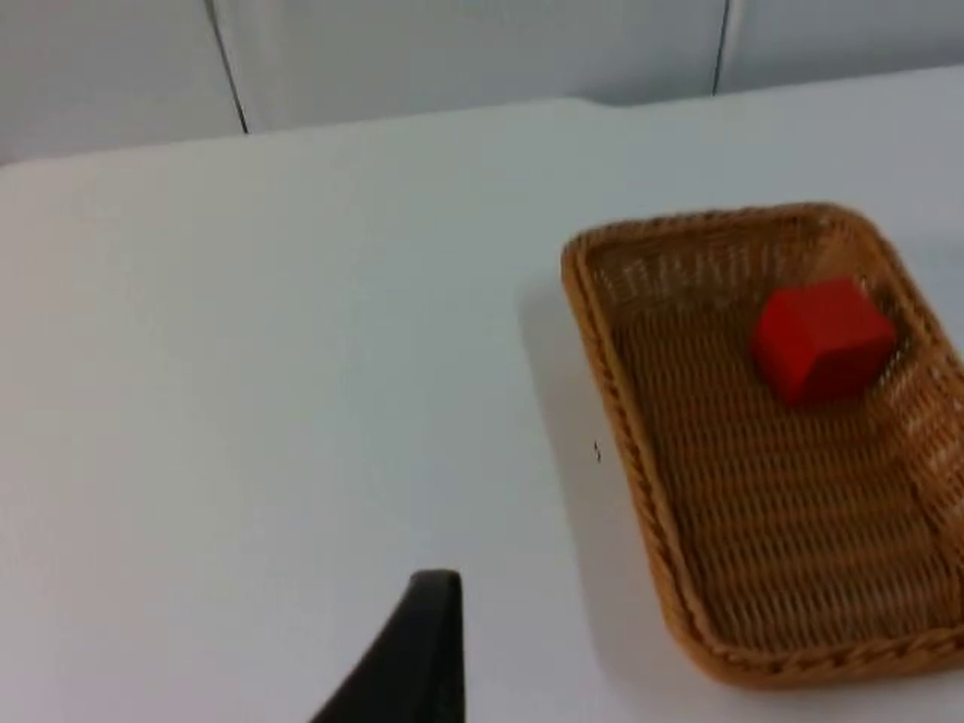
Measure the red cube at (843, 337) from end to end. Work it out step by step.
True size ≈ 7.4 cm
Endpoints: (754, 354), (893, 328)
Size in pixels = √((893 - 754)² + (354 - 328)²) = 141 px
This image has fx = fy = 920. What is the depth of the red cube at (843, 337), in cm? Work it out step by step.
Depth = focal length × true size / size in pixels = 920 × 7.4 / 141 = 48.3 cm
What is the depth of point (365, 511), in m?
0.501
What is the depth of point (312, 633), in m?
0.453
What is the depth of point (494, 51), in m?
0.744
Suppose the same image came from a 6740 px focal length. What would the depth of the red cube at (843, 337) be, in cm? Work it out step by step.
Depth = focal length × true size / size in pixels = 6740 × 7.4 / 141 = 353.7 cm
